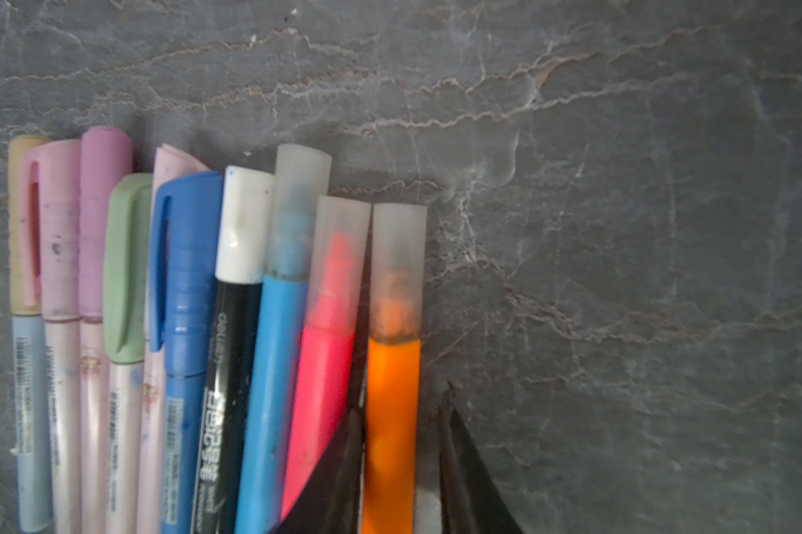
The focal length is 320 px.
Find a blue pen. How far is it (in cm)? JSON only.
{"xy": [189, 197], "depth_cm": 9.0}
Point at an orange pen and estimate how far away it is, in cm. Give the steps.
Position in the image: (388, 284)
Endpoints: (367, 368), (419, 370)
Apparent span = √((419 - 367)² + (370 - 368)²) = 52 px
Actual span ≈ 1.4 cm
Distance = focal length × actual span / apparent span = 320 × 1.4 / 52 = 8.6 cm
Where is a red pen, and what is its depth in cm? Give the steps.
Position in the image: (341, 216)
Endpoints: (299, 356), (350, 362)
Apparent span = √((350 - 299)² + (362 - 356)²) = 51 px
Actual span ≈ 1.5 cm
Distance = focal length × actual span / apparent span = 320 × 1.5 / 51 = 9.4 cm
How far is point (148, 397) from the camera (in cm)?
10.4
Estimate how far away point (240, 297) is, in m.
0.092
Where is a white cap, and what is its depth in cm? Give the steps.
Position in the image: (248, 193)
Endpoints: (239, 283), (250, 169)
Apparent span = √((250 - 239)² + (283 - 169)²) = 115 px
Actual span ≈ 3.1 cm
Distance = focal length × actual span / apparent span = 320 × 3.1 / 115 = 8.6 cm
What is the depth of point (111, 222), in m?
0.098
